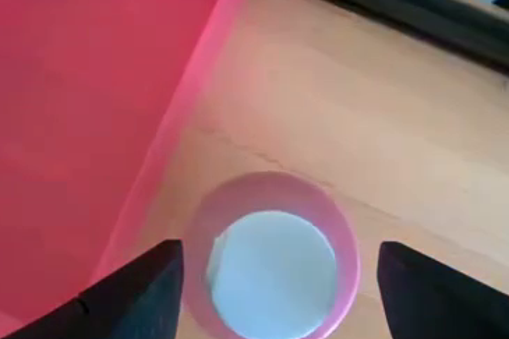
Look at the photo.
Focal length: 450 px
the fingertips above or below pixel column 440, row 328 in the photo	above
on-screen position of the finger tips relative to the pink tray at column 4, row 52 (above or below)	below
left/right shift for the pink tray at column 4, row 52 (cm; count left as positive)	15
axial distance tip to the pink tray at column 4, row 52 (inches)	7
